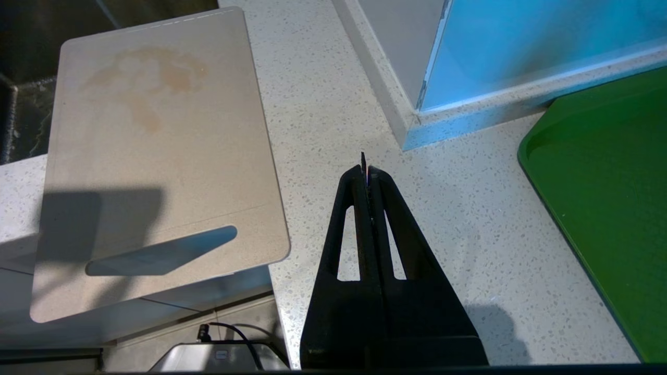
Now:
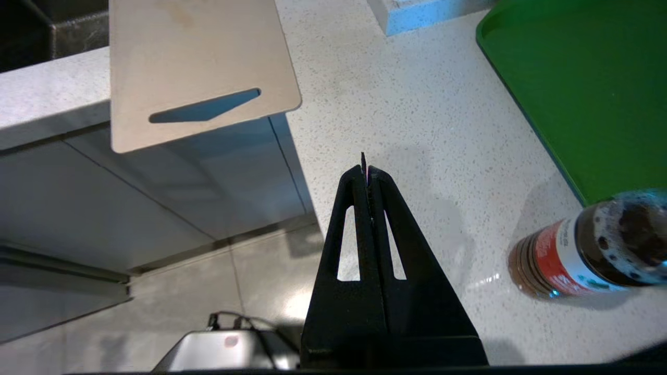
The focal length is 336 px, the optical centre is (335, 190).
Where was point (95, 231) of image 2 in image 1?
[52, 326]
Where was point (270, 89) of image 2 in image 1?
[248, 229]
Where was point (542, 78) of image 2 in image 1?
[609, 220]
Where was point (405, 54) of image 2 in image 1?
[427, 180]
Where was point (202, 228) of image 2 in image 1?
[183, 306]
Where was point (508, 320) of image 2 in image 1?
out of view
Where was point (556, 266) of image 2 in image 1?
out of view
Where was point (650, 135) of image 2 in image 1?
out of view
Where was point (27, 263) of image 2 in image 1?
out of view
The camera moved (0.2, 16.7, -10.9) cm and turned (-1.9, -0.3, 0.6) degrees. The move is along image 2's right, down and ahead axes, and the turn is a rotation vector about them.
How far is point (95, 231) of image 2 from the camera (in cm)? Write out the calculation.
Same point in image 1: (52, 326)
Lens distortion: small
Corrected for the turn = (52, 326) rotated by (1.9, 0.3, -0.6) degrees = (60, 316)
Disparity in y = 316 − 231 = 85 px
Pixels from centre = 316 − 190 = 126 px
Depth = (focal length × move down − pixels from centre × move ahead) ÷ disparity = (336 × 16.7 − 126 × (-10.9)) ÷ 85 = (5611.2 − (-1373.4)) ÷ 85 = 6984.6 ÷ 85 = 82.2 cm
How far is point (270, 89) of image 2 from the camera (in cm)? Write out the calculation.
Same point in image 1: (248, 229)
Lens distortion: small
Corrected for the turn = (248, 229) rotated by (1.9, 0.3, -0.6) degrees = (251, 219)
Disparity in y = 219 − 89 = 130 px
Pixels from centre = 219 − 190 = 29 px
Depth = (focal length × move down − pixels from centre × move ahead) ÷ disparity = (336 × 16.7 − 29 × (-10.9)) ÷ 130 = (5611.2 − (-316.1)) ÷ 130 = 5927.3 ÷ 130 = 45.6 cm
